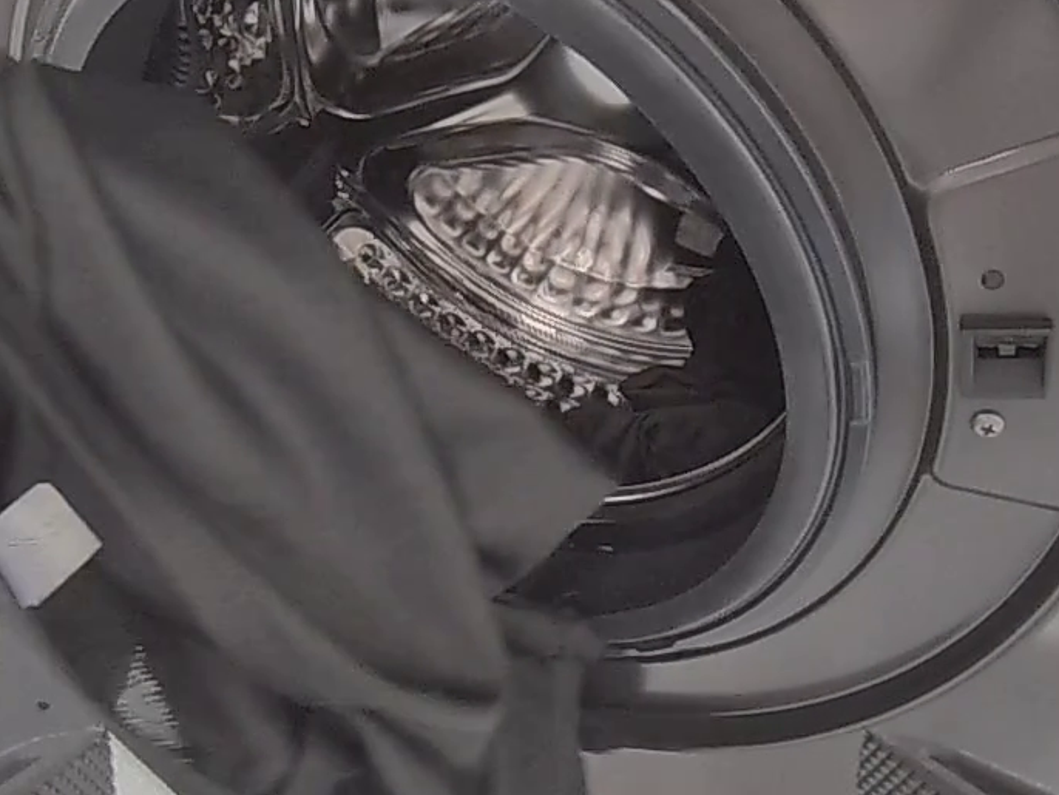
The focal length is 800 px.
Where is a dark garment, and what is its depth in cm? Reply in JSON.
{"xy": [56, 277], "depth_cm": 16.6}
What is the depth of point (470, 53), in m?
0.525
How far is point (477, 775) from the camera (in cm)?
20.6
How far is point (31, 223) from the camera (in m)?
0.166
